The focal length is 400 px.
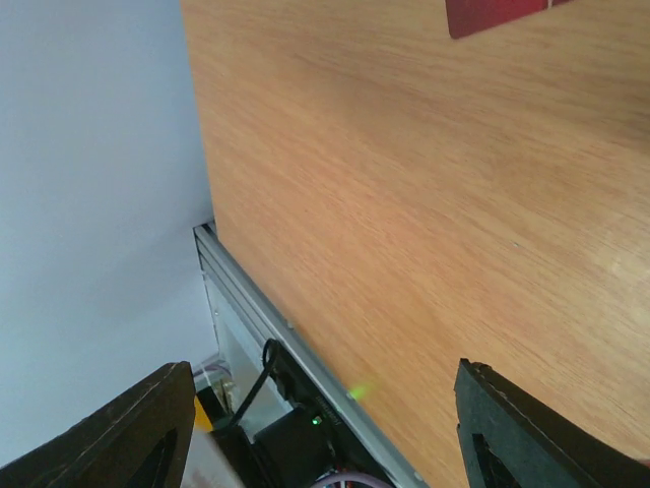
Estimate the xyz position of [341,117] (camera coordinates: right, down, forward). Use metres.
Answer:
(0.010, -0.065, 0.210)

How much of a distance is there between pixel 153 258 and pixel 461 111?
483 mm

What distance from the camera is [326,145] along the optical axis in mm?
231

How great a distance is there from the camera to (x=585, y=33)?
109 mm

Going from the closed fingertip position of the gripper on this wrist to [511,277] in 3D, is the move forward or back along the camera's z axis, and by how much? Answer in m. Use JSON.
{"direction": "forward", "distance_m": 0.063}

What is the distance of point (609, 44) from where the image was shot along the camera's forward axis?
10.6cm

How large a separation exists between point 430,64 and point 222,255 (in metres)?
0.39

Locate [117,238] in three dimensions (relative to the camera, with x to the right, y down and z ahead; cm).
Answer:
(-25.2, -0.3, 48.8)

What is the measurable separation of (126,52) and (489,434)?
1.459 feet

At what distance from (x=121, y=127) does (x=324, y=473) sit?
0.40 metres

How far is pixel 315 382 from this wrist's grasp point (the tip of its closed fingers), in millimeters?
284

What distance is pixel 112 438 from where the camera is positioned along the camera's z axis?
0.06m

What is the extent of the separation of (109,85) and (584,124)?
0.42m

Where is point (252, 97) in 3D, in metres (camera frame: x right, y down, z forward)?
(-0.050, -0.103, 0.285)

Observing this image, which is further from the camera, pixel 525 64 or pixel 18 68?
pixel 18 68

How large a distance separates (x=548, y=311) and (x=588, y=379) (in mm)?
28

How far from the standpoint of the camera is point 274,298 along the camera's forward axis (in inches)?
15.52

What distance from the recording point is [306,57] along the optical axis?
8.54 inches

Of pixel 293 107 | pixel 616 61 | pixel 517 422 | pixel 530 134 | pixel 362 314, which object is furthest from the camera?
pixel 362 314

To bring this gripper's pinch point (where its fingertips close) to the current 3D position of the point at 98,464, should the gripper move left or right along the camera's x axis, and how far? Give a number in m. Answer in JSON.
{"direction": "left", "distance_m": 0.034}

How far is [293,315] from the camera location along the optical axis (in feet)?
1.22

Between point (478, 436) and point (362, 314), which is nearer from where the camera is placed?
point (478, 436)

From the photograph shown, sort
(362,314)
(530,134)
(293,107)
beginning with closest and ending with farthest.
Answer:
1. (530,134)
2. (293,107)
3. (362,314)

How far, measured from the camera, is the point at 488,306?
0.570 ft

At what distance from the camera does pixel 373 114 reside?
190 mm

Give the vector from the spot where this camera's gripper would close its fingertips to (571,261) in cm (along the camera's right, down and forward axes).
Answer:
(8.5, -2.7, 4.0)

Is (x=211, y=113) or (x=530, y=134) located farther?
(x=211, y=113)
